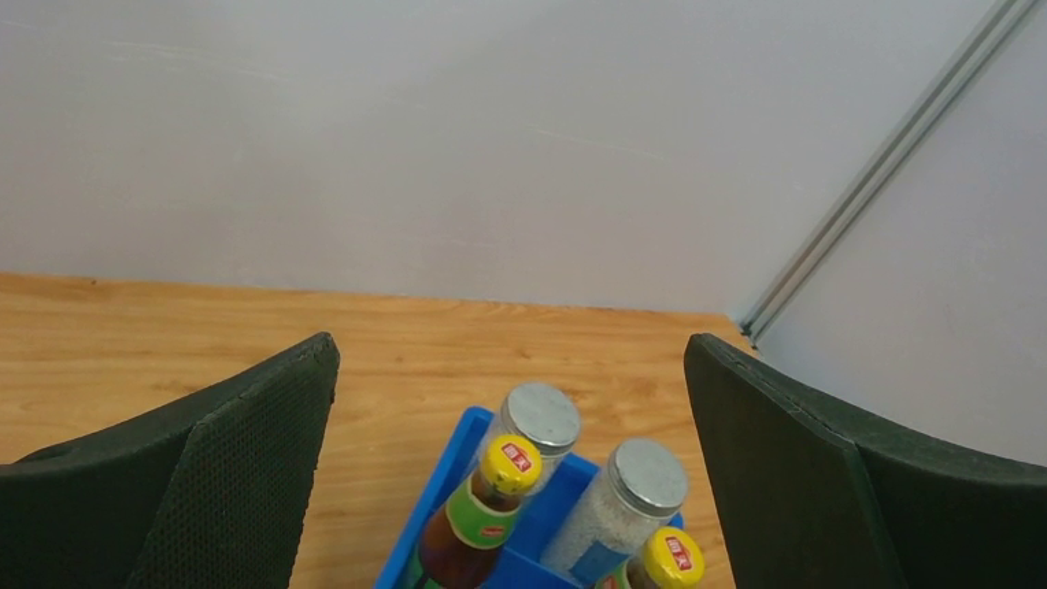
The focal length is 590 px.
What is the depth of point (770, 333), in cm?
94.7
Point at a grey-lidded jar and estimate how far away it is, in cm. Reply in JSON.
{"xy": [540, 418], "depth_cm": 41.0}
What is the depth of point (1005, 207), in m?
0.68
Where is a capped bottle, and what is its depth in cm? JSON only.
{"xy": [507, 470], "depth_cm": 31.8}
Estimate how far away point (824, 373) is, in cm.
86.3
